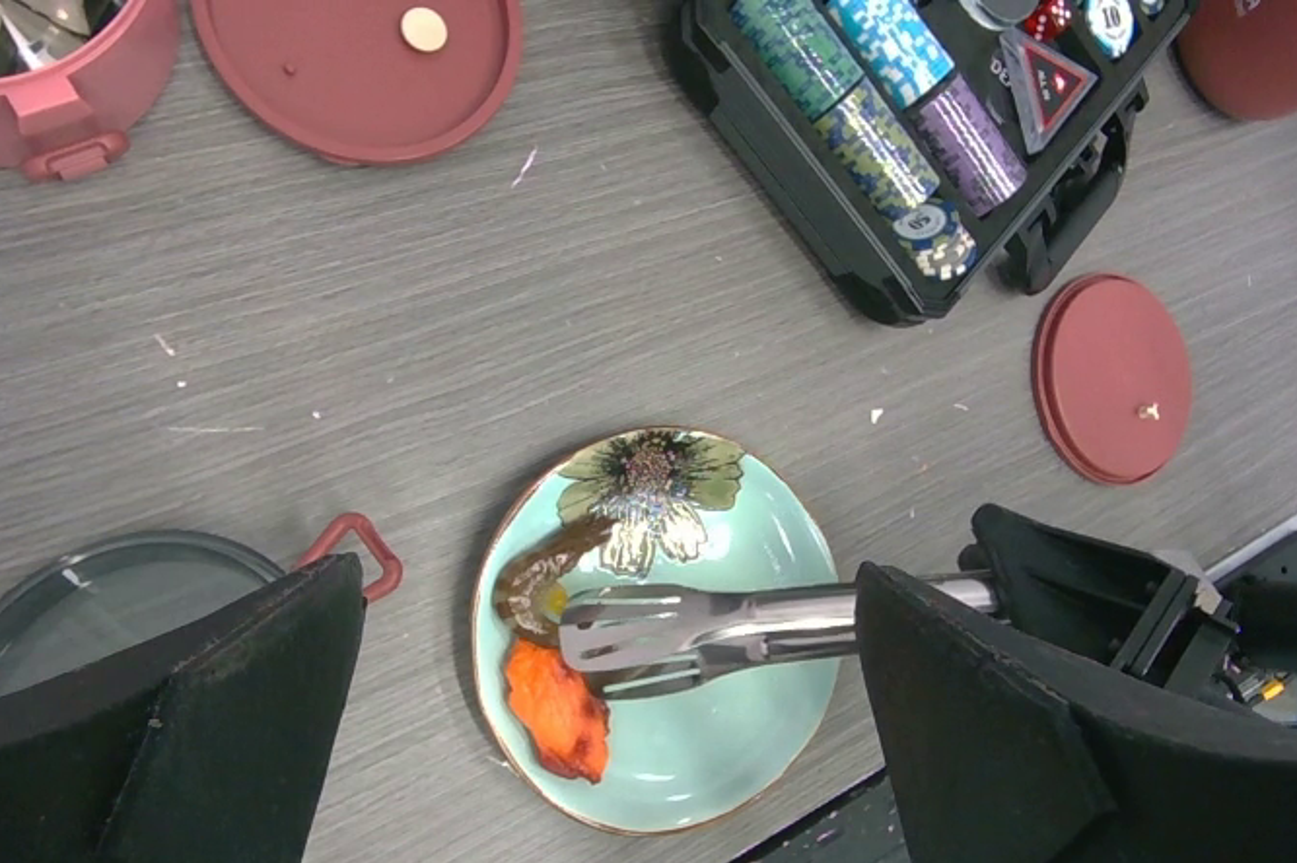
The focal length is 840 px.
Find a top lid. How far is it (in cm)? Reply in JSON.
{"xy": [376, 78], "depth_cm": 38.7}
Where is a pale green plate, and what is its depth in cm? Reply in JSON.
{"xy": [708, 739], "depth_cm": 42.9}
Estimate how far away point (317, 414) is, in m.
0.376
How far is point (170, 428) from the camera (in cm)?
35.4
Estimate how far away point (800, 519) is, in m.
0.444
